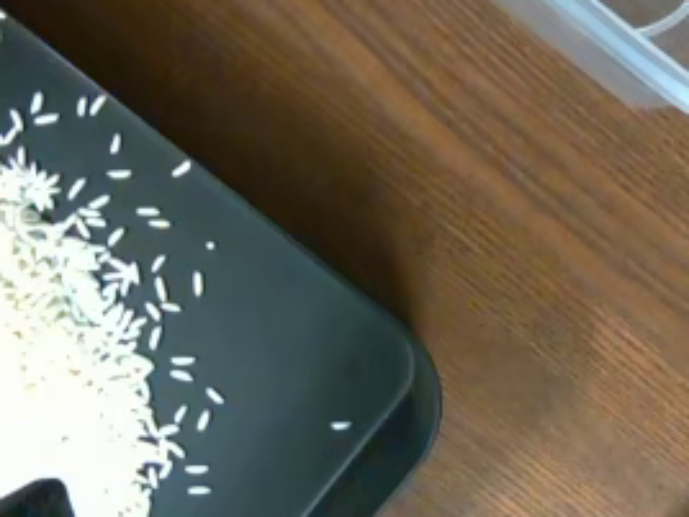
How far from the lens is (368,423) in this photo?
249 millimetres

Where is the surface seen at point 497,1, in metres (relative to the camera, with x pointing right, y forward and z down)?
(0.045, 0.238, -0.075)

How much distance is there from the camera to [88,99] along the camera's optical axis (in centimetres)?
25.3

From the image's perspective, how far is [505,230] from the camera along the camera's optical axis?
0.24 m

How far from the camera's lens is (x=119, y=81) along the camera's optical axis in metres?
0.26

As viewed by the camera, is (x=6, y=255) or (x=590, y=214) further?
(x=6, y=255)

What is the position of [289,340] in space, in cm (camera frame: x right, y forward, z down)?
(-1.5, 25.1, 2.4)

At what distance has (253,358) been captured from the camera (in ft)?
0.83

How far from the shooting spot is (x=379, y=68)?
24.5 centimetres

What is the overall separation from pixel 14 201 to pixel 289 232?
0.08m

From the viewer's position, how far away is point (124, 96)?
10.18 inches

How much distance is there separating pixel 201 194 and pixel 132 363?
54 millimetres

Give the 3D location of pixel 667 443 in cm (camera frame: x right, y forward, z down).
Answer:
(9.7, 24.0, 5.6)

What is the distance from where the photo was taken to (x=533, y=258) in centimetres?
24.2

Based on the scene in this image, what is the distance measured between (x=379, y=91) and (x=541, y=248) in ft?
0.22

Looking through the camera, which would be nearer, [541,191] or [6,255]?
[541,191]

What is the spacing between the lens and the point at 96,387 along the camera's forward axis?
260 mm

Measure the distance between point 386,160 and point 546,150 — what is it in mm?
47

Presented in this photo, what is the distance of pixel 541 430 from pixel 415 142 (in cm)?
9.4

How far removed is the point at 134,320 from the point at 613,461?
147 millimetres

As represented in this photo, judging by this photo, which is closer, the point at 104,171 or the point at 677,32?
the point at 677,32
